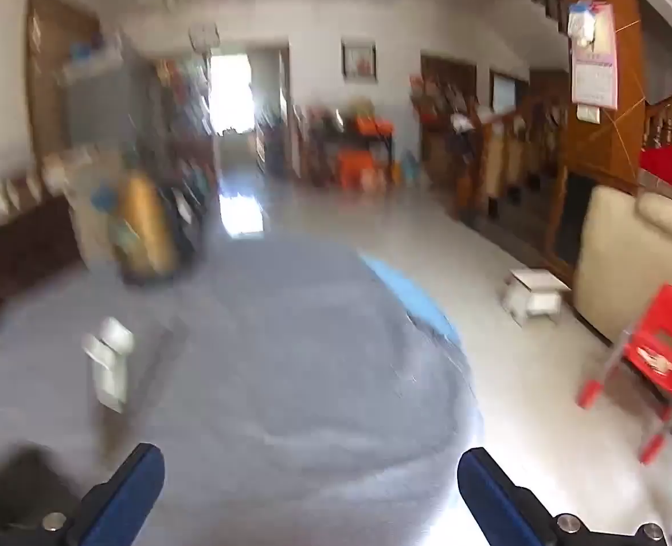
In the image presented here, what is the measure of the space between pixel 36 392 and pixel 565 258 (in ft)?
8.170

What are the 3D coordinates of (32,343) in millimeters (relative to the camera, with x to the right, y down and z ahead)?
(-489, 86, 407)

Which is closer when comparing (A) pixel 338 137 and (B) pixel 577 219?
(B) pixel 577 219

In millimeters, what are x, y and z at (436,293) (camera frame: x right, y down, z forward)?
(559, 99, 1919)

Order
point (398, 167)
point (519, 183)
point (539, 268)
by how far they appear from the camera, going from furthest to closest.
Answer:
point (398, 167) > point (519, 183) > point (539, 268)

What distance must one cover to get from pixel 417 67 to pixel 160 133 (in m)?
3.566

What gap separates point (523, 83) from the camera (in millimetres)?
4794

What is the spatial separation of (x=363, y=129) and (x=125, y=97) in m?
2.621

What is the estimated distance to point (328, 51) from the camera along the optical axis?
4.147m

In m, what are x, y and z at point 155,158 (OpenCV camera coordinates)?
(-1.827, -1.284, 3.228)

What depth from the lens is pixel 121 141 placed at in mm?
2482

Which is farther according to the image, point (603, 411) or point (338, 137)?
point (338, 137)

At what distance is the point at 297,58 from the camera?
4.113 metres

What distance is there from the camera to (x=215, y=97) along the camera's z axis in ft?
13.903

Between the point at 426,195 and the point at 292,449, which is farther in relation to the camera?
the point at 426,195

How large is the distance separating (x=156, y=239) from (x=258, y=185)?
13.573 ft

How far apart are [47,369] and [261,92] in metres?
4.849

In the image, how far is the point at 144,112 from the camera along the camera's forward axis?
2.813 metres

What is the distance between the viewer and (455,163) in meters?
4.548

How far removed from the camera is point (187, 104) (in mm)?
4041

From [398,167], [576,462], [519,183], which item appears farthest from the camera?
[398,167]

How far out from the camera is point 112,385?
0.339 meters

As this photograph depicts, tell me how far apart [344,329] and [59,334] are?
0.452 meters
